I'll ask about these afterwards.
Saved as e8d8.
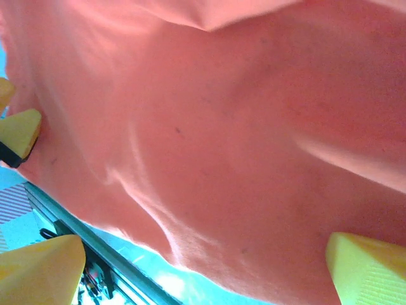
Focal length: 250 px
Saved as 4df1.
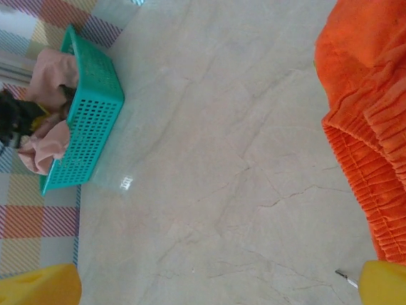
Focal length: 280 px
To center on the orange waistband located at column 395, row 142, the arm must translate right.
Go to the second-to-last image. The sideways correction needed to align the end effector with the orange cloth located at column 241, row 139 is 17 mm right.
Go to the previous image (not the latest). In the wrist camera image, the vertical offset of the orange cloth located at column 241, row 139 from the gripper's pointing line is 28 mm up.
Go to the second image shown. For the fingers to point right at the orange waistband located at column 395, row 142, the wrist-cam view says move up.
